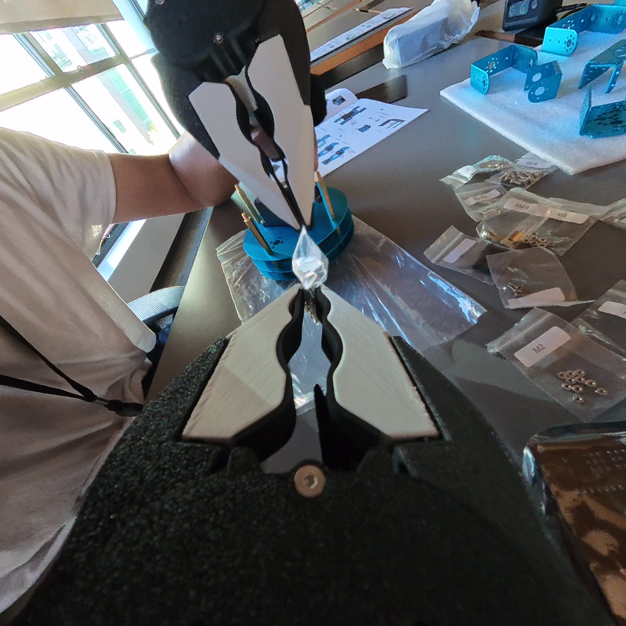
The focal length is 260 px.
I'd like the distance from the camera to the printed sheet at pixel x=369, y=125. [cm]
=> 45.9 centimetres.
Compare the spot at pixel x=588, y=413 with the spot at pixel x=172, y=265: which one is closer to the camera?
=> The spot at pixel x=588, y=413.
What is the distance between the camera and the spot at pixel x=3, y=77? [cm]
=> 166.2 centimetres.
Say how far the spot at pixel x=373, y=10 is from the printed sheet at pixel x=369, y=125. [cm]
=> 135.2 centimetres.
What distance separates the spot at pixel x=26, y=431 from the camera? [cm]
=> 27.1 centimetres.
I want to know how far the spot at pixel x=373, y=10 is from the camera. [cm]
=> 123.2 centimetres.
